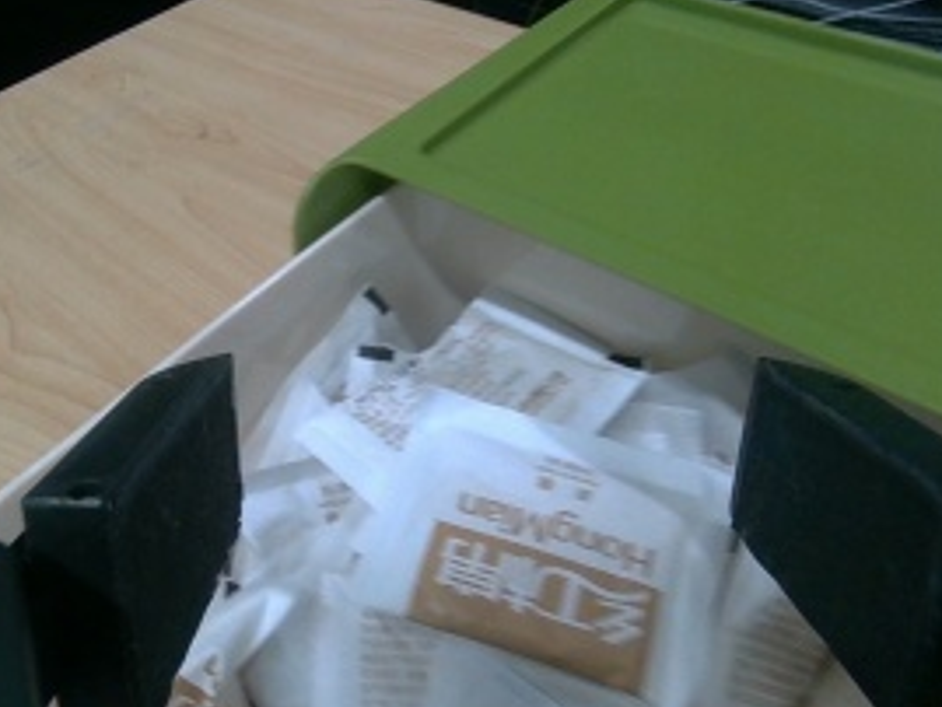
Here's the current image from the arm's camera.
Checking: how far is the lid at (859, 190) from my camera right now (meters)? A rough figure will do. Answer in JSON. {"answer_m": 0.16}
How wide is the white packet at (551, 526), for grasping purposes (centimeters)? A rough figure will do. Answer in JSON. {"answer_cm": 6}
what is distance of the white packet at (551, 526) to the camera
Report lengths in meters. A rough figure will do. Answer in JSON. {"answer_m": 0.15}
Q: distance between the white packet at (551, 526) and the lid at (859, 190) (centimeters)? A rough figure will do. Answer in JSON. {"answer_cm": 10}
